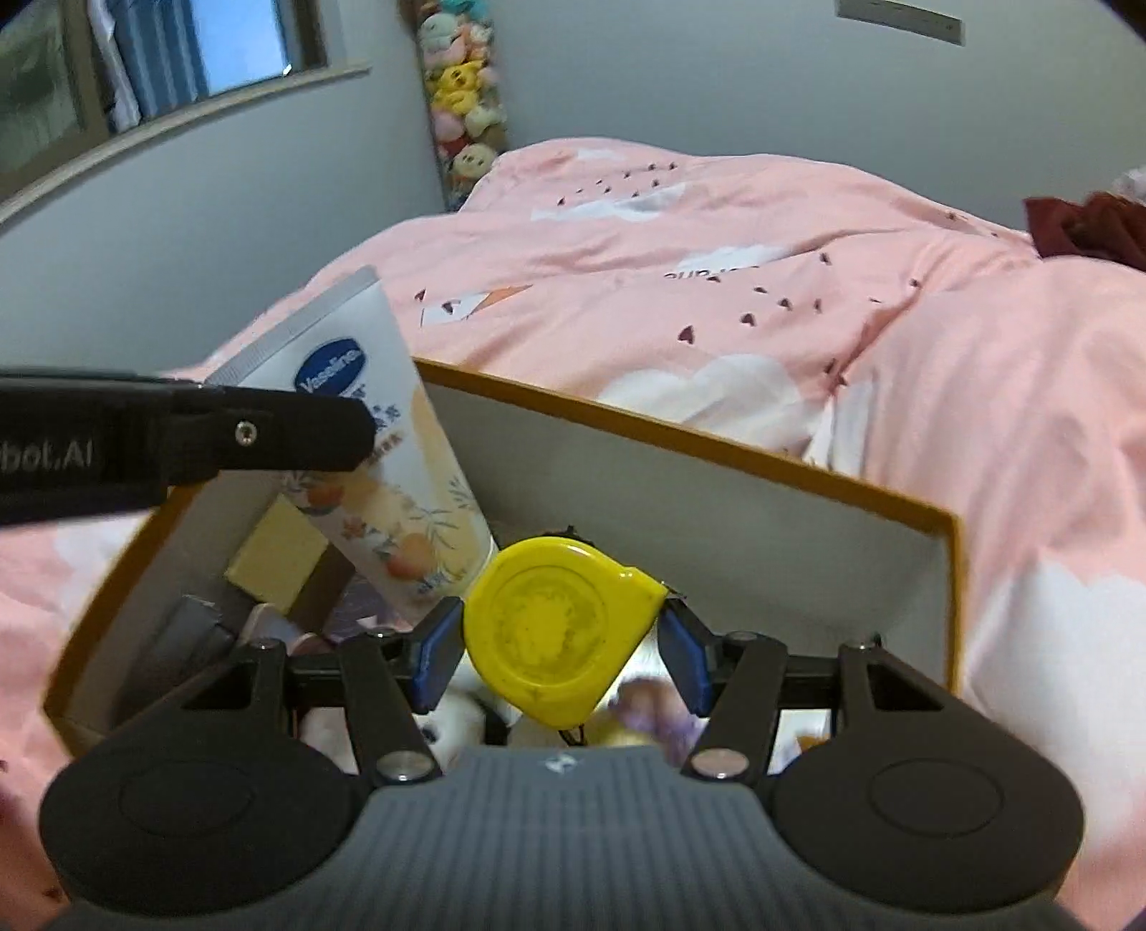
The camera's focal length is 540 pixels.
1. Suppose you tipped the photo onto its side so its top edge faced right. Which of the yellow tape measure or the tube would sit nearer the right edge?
the tube
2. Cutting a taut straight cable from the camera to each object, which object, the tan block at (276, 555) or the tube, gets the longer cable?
the tan block
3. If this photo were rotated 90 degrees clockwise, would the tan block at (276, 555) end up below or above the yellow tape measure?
above
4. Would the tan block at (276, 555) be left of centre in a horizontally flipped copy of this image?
no
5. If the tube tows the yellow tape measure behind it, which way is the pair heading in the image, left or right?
left
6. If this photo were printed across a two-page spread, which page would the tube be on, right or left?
left
